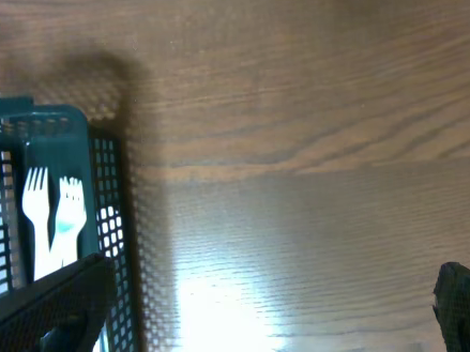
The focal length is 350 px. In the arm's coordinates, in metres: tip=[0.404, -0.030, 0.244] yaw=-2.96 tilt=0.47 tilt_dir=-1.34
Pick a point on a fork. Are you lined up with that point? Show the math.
Fork: at (35, 192)
Spot straight below the gripper: (279, 202)
Gap right in the image ≈ -0.247 m
Gap up in the image ≈ 0.008 m
Image right, in the arm's axes = (cos(yaw), sin(yaw)) = (cos(-2.96), sin(-2.96)) = (-0.984, -0.181)
Image up, in the arm's axes = (-sin(yaw), cos(yaw)) = (0.181, -0.984)
Move = gap right · image right + gap up · image up = -0.247 · (-0.984, -0.181) + 0.008 · (0.181, -0.984) = (0.244, 0.037) m
New position = tip + move = (0.404, -0.030) + (0.244, 0.037) = (0.648, 0.007) m
Distance to move = √(0.244² + 0.037²) = 0.247 m
Lined up (within 0.02 m)? 0.247 ≥ 0.02, so no
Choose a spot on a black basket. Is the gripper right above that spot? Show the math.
Black basket: at (12, 136)
Spot straight below the gripper: (279, 202)
Gap right in the image ≈ -0.254 m
Gap up in the image ≈ 0.062 m
Image right, in the arm's axes = (cos(yaw), sin(yaw)) = (cos(-2.96), sin(-2.96)) = (-0.984, -0.181)
Image up, in the arm's axes = (-sin(yaw), cos(yaw)) = (0.181, -0.984)
Move = gap right · image right + gap up · image up = -0.254 · (-0.984, -0.181) + 0.062 · (0.181, -0.984) = (0.261, -0.015) m
New position = tip + move = (0.404, -0.030) + (0.261, -0.015) = (0.665, -0.045) m
Distance to move = √(0.261² + (-0.015)²) = 0.261 m
Lined up (within 0.02 m)? 0.261 ≥ 0.02, so no
